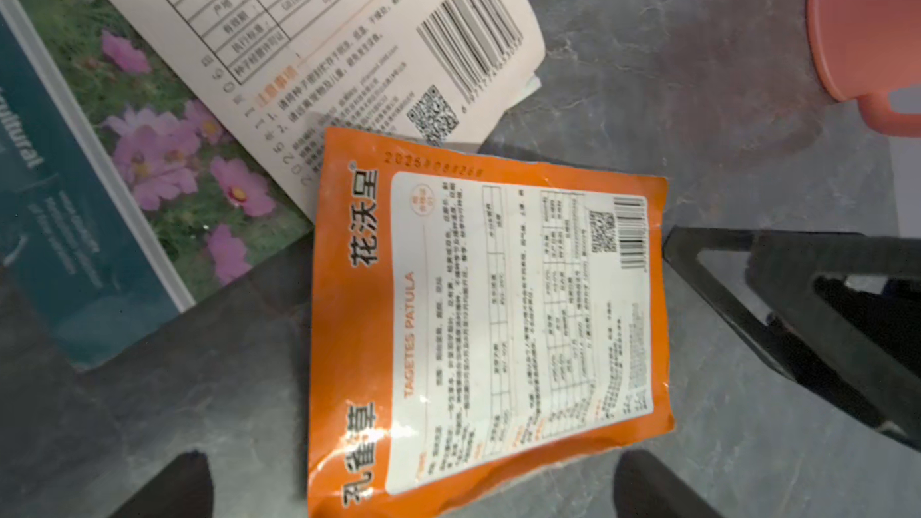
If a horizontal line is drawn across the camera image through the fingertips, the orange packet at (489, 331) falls above it.
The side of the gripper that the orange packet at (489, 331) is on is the right.
